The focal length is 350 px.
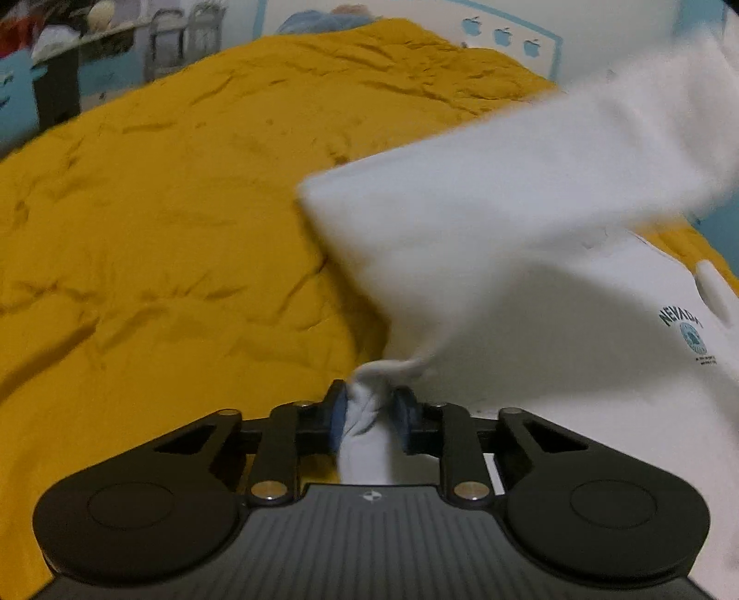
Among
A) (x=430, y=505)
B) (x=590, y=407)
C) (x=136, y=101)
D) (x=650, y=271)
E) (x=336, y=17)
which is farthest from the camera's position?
(x=336, y=17)

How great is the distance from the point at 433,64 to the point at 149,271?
1.221 meters

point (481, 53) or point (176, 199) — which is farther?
point (481, 53)

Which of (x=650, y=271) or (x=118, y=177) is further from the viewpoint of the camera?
(x=650, y=271)

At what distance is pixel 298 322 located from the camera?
0.189 meters

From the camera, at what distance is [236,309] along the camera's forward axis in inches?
7.23

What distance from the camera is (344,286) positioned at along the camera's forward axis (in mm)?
215

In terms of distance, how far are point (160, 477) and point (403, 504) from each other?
0.052 metres

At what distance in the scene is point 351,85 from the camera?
0.705m

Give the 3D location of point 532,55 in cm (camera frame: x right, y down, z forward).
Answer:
(83.0, -130.4, 125.5)

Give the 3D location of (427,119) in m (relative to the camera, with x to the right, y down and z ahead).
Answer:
(0.102, -0.349, 0.557)

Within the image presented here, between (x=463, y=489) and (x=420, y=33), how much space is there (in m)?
1.455

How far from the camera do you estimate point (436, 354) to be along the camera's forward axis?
14.1cm

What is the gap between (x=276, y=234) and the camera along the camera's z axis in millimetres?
234

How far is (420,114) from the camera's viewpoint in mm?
576

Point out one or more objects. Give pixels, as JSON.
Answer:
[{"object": "garment", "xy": [531, 259]}]

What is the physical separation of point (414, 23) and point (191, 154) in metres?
1.256

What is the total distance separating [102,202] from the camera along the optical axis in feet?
0.735
